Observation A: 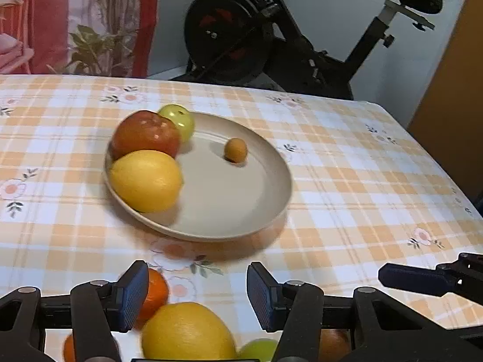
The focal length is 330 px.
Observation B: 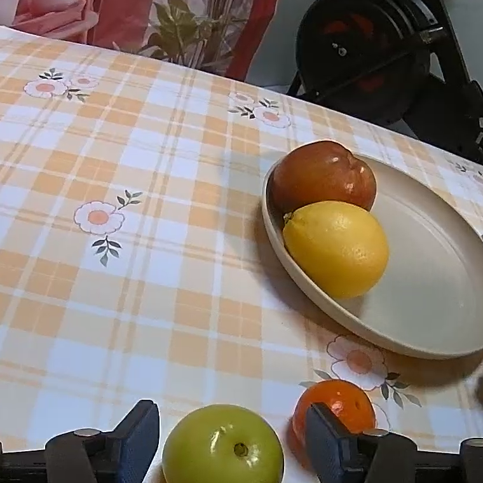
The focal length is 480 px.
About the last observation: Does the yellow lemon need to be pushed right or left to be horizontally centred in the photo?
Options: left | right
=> left
